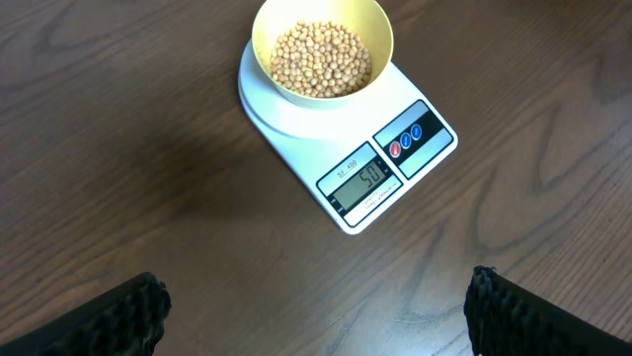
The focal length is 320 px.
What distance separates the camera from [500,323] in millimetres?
81

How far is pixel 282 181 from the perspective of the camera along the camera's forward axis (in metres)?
0.32

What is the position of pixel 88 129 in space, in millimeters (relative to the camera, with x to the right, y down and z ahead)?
(-237, -51, 326)

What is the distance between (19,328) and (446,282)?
384 millimetres

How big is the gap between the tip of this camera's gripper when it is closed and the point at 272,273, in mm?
214

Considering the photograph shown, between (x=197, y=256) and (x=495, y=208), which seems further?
(x=495, y=208)

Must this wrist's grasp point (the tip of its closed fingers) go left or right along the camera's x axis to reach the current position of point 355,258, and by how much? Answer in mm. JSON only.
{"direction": "right", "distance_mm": 36}

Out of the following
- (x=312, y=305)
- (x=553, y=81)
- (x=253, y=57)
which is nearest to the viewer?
(x=312, y=305)

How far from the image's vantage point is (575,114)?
0.35 meters

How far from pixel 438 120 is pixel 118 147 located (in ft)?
1.07

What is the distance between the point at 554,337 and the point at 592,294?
0.33m

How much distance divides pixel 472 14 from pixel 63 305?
0.53 meters

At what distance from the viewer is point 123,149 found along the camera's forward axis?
32.2cm

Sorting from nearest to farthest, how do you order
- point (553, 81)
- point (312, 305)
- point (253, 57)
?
point (312, 305), point (253, 57), point (553, 81)

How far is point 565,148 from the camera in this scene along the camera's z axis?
342mm

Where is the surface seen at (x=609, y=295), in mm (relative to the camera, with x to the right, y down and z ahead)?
(279, 112, 305)

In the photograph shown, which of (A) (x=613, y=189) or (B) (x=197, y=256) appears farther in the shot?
(A) (x=613, y=189)

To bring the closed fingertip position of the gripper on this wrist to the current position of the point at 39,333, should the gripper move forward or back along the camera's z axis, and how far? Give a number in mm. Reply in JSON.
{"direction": "back", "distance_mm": 36}

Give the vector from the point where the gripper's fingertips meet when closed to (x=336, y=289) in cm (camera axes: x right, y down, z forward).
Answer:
(1.7, 6.9, 20.1)

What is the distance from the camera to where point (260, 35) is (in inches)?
10.84

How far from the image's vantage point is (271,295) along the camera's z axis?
11.52 inches

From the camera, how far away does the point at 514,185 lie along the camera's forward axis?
32.9cm

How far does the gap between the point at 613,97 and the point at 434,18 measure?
22.0 centimetres

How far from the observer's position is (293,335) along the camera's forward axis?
28.5 cm

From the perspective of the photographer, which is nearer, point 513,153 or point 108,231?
point 108,231

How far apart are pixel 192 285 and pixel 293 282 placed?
3.66 inches

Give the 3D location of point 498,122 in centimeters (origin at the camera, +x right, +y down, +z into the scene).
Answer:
(19.5, -6.1, 34.6)
